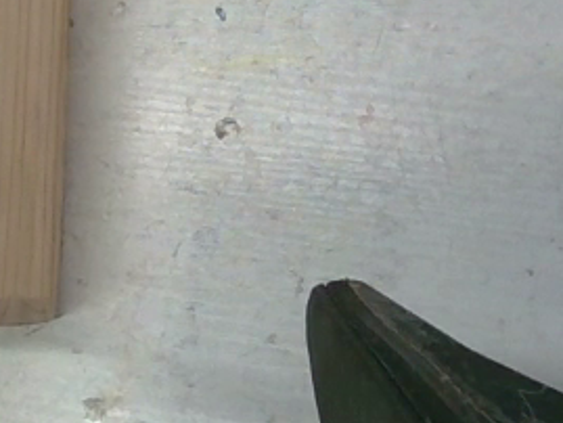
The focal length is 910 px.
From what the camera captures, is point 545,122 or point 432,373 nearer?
point 432,373

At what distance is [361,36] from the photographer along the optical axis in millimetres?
237

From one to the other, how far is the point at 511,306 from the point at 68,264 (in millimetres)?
114

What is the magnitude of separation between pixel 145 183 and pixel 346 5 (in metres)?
0.07

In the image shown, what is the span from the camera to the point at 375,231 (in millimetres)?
233

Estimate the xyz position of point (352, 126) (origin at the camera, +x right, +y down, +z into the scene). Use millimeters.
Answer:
(17, -22, 236)

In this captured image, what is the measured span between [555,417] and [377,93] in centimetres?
15.2

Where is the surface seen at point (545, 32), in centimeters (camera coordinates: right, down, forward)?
(6.2, -4.3, 23.0)

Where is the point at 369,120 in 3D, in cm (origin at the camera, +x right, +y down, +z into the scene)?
(2.1, -2.3, 23.5)

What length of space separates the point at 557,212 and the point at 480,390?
0.446 ft

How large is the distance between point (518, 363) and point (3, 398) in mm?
134

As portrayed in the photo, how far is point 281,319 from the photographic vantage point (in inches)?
9.26

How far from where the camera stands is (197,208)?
9.49 inches

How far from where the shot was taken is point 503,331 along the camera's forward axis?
226 mm

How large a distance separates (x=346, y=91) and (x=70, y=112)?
76 millimetres

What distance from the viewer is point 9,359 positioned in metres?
0.25

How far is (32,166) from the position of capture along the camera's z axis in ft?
0.75

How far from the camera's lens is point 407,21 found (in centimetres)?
23.5

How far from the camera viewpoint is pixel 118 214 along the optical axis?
245mm
